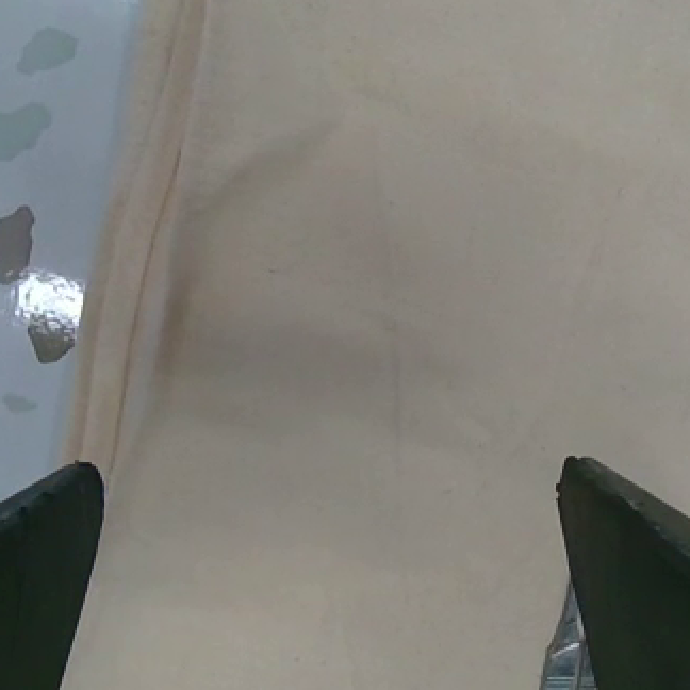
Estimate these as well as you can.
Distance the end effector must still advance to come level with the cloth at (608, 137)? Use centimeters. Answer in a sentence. The along-axis distance from the fingertips to the cloth at (608, 137) works out to 9.9 centimeters.
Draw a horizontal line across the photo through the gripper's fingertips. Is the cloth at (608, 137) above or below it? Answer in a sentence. In the photo, the cloth at (608, 137) is above the gripper's fingertips.
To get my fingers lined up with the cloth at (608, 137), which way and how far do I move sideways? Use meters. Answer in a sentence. The horizontal offset in the image from the tool tip to the cloth at (608, 137) is 0.068 meters to the right.
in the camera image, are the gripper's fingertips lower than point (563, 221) Yes.
